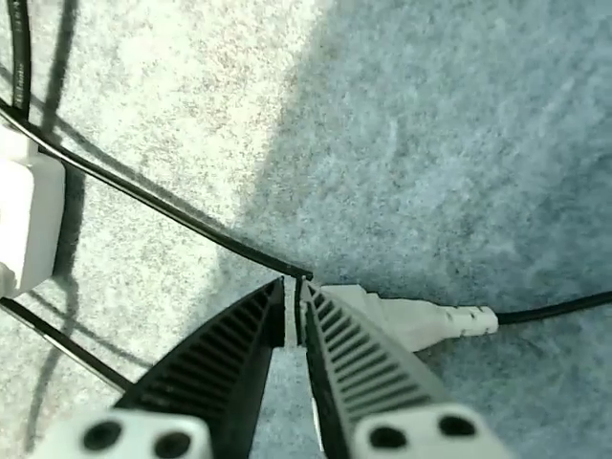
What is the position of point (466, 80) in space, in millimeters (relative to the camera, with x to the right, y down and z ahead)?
(46, -43, 124)

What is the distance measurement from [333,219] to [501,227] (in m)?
0.053

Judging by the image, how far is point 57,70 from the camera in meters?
0.139

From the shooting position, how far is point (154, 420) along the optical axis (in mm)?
75

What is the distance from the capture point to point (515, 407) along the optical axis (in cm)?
15.6

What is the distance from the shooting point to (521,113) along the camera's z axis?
125 millimetres

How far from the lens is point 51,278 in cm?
16.6

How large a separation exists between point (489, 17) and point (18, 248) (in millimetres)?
164

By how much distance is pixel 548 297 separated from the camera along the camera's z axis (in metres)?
0.141

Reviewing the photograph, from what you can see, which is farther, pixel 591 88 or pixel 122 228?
pixel 122 228

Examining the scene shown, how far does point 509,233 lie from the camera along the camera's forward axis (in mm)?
137

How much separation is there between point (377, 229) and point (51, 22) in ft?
0.399

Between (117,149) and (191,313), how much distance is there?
6.4cm

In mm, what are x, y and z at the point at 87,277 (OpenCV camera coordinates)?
(-83, 17, 163)

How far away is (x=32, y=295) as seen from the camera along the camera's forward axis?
0.555ft

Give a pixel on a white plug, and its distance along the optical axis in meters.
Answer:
(402, 320), 0.132 meters

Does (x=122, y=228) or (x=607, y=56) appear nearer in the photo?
(x=607, y=56)

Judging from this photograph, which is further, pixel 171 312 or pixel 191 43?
pixel 171 312
